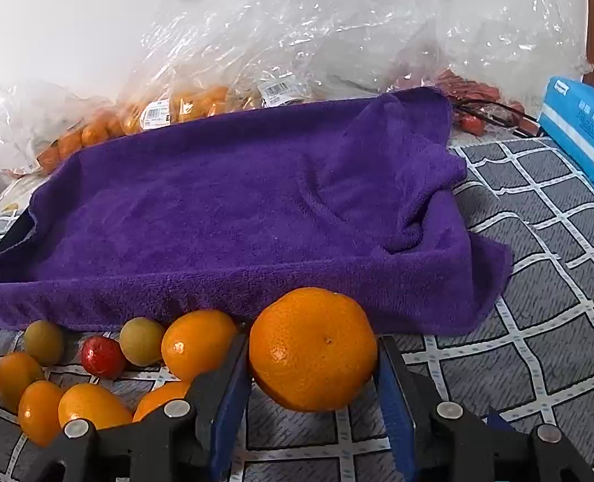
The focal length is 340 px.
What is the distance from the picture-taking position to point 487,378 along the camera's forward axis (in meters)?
0.121

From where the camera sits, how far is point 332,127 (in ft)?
0.959

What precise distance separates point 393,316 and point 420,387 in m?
0.062

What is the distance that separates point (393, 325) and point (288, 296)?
5.7 cm

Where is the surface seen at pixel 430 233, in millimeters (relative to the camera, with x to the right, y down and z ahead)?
(67, -4, 165)

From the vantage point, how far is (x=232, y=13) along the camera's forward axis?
351mm

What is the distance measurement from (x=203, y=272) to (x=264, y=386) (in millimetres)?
64

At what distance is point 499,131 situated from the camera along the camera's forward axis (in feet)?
0.928

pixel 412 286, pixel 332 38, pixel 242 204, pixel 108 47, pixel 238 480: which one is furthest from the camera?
pixel 108 47

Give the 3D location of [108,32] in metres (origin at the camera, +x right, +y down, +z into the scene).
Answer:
(-0.291, -0.321, 0.398)

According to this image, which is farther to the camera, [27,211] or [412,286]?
[27,211]

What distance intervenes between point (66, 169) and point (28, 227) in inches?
3.19

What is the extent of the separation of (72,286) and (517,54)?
0.481 metres

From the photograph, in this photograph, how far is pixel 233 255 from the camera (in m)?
0.201

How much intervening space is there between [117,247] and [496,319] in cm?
24.3

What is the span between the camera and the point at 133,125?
40.9 centimetres

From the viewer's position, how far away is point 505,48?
0.310 metres

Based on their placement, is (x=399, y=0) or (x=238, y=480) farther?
(x=399, y=0)

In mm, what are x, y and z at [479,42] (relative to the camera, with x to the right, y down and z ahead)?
(222, -252, 334)

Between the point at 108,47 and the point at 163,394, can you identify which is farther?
the point at 108,47

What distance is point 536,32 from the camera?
0.282 metres

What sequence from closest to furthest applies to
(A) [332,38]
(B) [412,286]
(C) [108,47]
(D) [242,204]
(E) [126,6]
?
(B) [412,286] → (D) [242,204] → (A) [332,38] → (E) [126,6] → (C) [108,47]

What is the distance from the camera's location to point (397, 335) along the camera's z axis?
0.484 feet
